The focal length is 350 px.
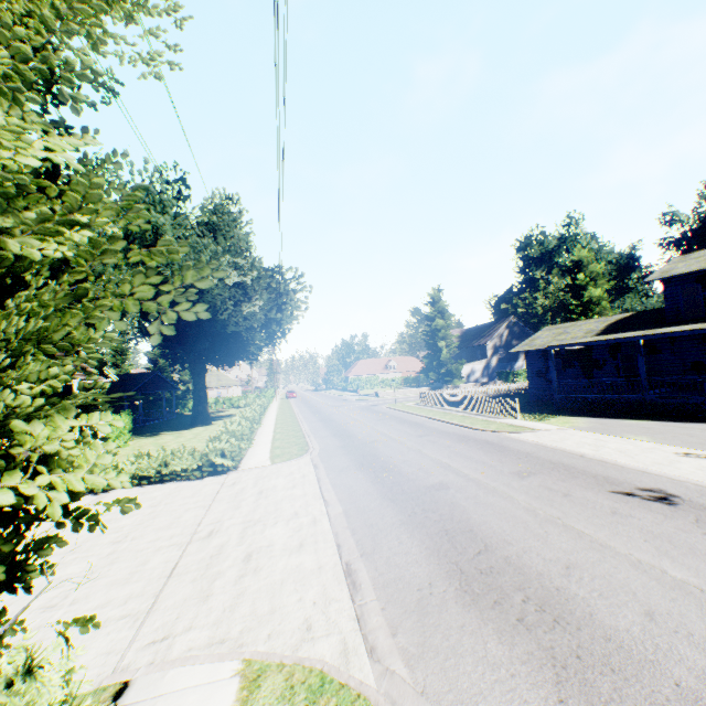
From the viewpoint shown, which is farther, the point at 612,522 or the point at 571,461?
the point at 571,461

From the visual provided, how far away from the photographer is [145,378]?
3819 cm

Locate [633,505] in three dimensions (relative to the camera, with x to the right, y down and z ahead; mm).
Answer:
(6369, 3466, 8008)

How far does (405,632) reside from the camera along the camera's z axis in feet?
15.4

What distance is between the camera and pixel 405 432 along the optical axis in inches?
788

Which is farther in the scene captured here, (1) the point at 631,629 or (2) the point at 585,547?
(2) the point at 585,547

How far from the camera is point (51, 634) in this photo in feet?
17.4

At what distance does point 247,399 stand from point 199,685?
50.8m

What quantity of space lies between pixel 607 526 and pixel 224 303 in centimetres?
2248

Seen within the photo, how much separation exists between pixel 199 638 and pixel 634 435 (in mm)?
17253

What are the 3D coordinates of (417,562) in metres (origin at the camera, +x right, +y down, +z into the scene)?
(1.17, 3.80, 6.41)

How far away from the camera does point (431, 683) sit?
12.8ft

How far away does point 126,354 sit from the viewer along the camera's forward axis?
176ft

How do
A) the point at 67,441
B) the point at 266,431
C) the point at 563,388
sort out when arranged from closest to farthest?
the point at 67,441 < the point at 266,431 < the point at 563,388

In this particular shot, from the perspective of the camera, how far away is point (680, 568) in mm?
5594

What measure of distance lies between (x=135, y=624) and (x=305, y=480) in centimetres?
699

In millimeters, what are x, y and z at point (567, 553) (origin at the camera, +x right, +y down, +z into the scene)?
(3825, 3569, 6293)

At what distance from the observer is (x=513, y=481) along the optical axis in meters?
10.3

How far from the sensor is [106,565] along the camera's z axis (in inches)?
288

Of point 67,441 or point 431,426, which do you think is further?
point 431,426

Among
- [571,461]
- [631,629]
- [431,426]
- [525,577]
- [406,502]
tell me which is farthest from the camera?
[431,426]

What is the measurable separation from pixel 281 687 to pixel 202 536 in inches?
205

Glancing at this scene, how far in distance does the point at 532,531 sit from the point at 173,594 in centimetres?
686
